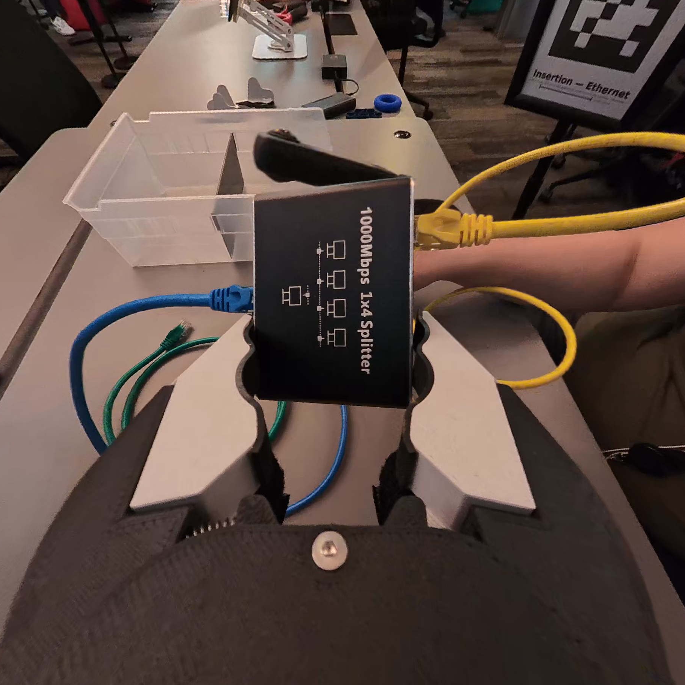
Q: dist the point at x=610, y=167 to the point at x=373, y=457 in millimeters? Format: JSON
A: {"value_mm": 2373}
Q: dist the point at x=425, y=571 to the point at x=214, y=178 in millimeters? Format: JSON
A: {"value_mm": 584}
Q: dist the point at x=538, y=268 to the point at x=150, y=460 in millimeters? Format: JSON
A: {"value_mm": 372}
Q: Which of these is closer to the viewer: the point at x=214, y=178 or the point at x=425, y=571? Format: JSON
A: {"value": "point at x=425, y=571"}
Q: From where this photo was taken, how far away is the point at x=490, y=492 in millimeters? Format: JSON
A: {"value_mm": 63}
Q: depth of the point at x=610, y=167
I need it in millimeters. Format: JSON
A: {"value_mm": 1742}
